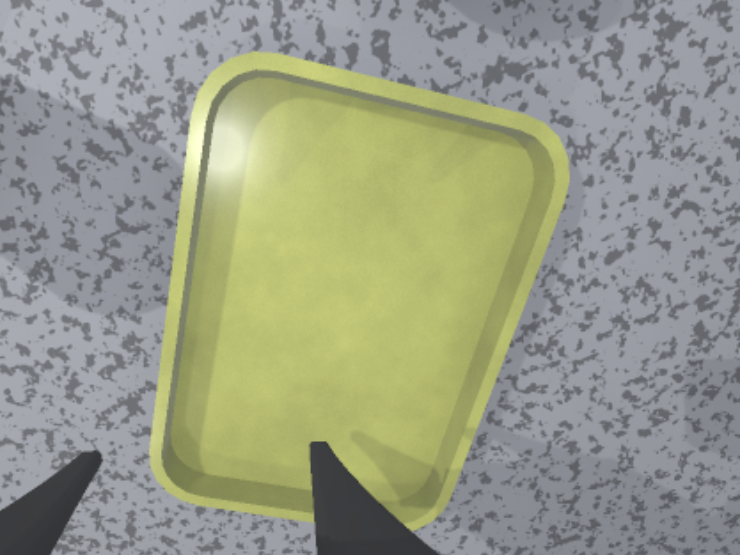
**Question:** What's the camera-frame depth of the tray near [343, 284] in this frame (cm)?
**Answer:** About 21.3 centimeters.

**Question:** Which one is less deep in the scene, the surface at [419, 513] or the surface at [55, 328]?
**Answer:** Going with the surface at [55, 328].

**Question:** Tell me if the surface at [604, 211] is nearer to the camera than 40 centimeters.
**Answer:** Yes

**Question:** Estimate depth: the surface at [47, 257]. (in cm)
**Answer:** 18.7 centimeters.

